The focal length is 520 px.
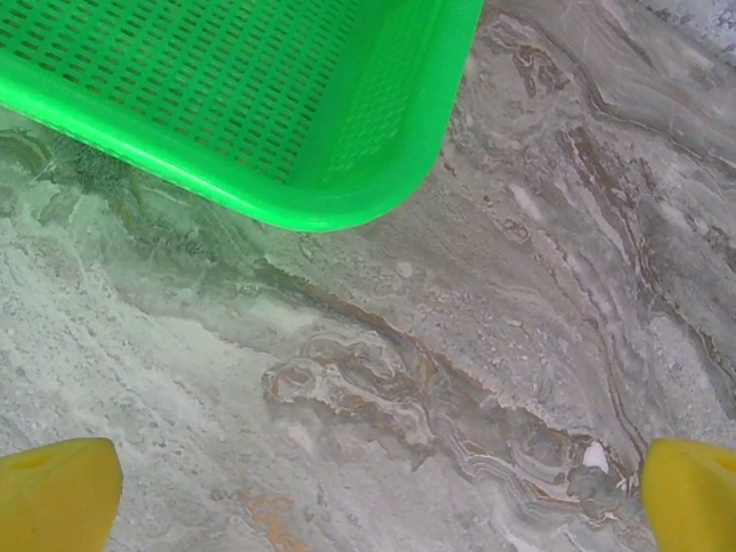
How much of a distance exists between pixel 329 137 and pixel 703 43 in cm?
44.1

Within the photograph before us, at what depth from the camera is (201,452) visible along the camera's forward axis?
0.832ft

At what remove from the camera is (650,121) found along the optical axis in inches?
17.72

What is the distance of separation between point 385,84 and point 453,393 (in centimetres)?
18.1

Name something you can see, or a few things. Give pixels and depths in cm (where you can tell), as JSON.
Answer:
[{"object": "grey marbled table", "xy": [539, 353], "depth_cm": 34.5}, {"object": "green plastic mesh basket", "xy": [208, 72]}]

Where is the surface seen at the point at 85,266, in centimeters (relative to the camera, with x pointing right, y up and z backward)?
(-13.7, 0.5, -25.4)

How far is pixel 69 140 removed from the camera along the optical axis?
26.4 cm

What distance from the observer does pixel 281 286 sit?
0.947 feet

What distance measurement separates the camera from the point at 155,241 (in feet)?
0.88

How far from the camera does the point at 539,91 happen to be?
0.41 m

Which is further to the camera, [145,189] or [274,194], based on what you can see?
[145,189]

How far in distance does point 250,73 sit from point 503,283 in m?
0.21

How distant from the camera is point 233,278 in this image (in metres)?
0.28

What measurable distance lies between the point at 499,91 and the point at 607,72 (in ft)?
0.41

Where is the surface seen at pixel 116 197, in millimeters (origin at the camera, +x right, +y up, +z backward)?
(-129, 40, -267)

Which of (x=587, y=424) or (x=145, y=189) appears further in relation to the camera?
(x=587, y=424)

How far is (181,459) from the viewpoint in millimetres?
250

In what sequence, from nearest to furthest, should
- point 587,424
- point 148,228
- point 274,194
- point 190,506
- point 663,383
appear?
point 274,194
point 190,506
point 148,228
point 587,424
point 663,383
